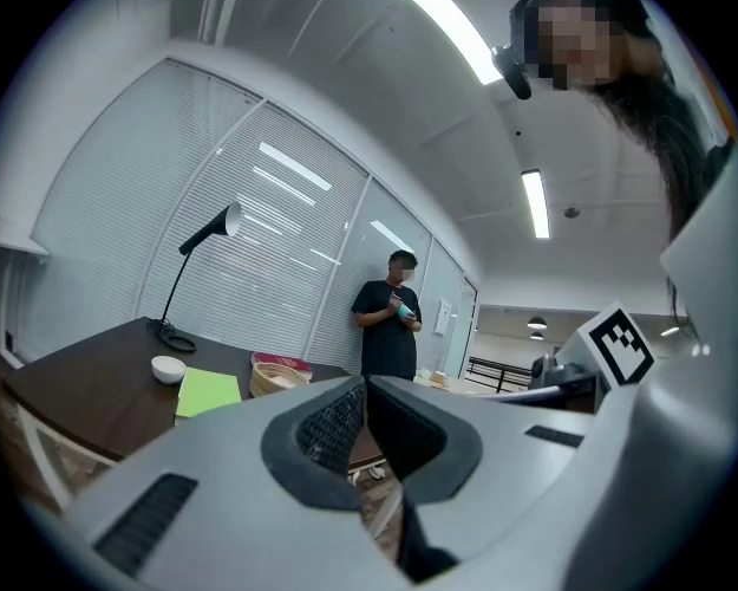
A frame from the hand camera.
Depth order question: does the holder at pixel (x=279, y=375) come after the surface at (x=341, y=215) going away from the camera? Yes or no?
No.

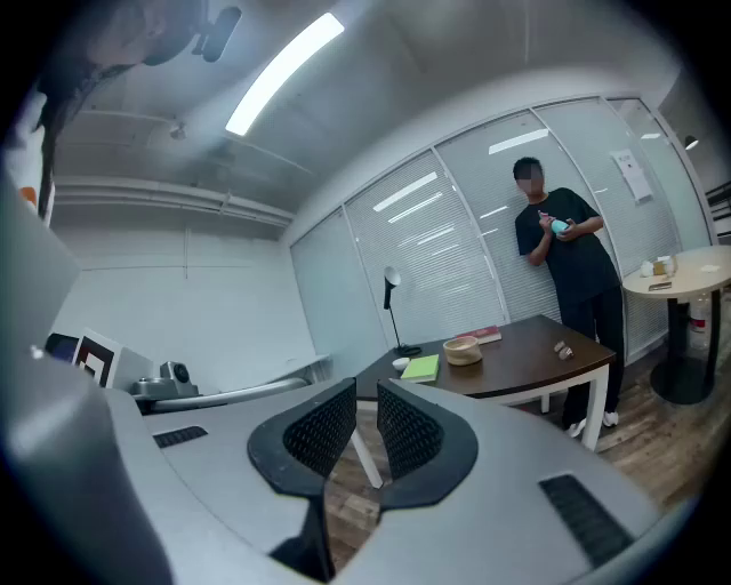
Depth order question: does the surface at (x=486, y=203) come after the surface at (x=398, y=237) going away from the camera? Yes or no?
No.

